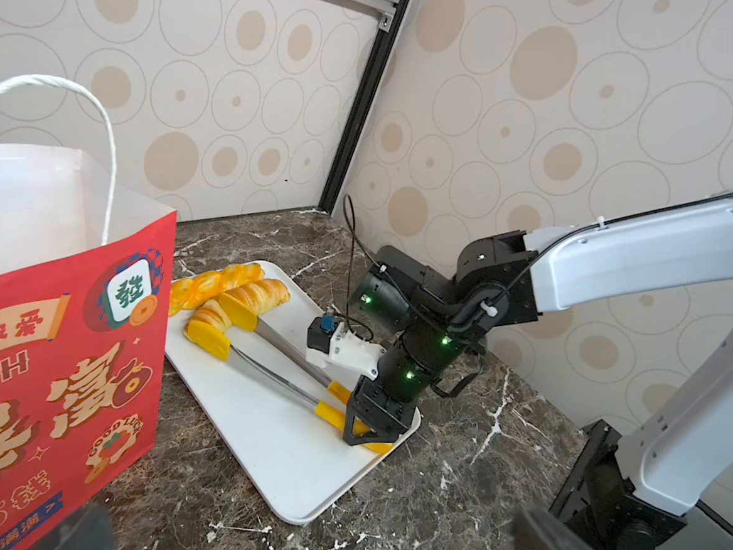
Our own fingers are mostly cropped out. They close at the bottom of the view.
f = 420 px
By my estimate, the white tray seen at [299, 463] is 493 millimeters from the camera.
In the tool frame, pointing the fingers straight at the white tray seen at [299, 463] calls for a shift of 12 millimeters left and 305 millimeters down.
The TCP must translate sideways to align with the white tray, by 12 millimeters left.
